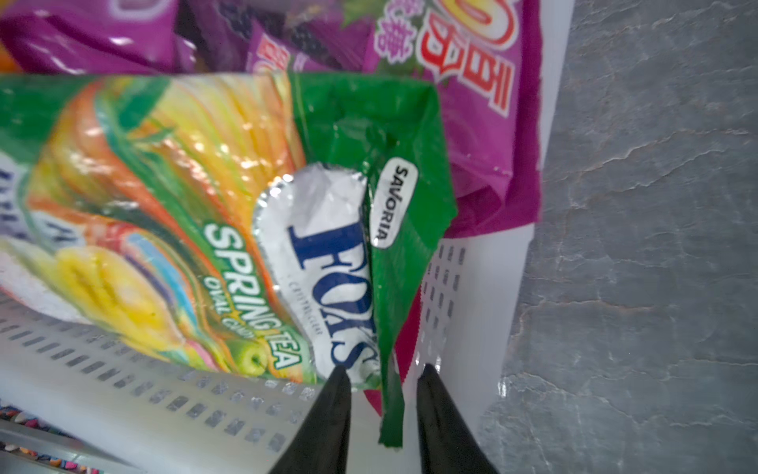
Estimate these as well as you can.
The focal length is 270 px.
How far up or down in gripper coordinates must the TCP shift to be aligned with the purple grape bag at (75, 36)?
The up/down move of the end effector in its own frame that lines it up with the purple grape bag at (75, 36) is 100 millimeters up.
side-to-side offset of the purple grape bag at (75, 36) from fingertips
To be in line with the purple grape bag at (75, 36), the fingertips should slide 83 millimeters left.
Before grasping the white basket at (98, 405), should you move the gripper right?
No
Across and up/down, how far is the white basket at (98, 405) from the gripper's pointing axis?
The sideways and vertical offset from the gripper's axis to the white basket at (98, 405) is 131 millimeters left and 34 millimeters down.
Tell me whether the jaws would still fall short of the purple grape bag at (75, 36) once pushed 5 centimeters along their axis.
No
